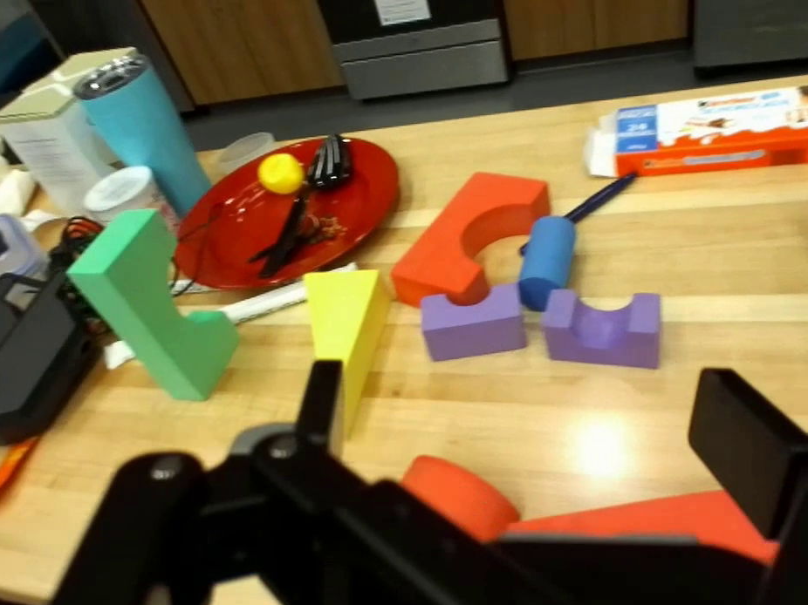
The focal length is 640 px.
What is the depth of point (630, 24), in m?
2.72
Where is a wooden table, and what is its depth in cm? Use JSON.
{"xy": [788, 330], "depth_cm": 43.5}
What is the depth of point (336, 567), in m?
0.09
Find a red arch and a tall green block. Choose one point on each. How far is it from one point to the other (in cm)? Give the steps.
Red arch: at (442, 240), depth ≈ 55.6 cm
Tall green block: at (141, 296), depth ≈ 48.3 cm
Gap across the image ≈ 23.7 cm
Depth gap = 55.6 - 48.3 = 7.3 cm
Total distance = √(gap across the image² + depth gap²) = √(23.7² + 7.3²) = 24.8 cm
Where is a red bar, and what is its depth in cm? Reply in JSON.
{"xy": [657, 516], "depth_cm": 36.6}
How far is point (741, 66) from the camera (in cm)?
256.5
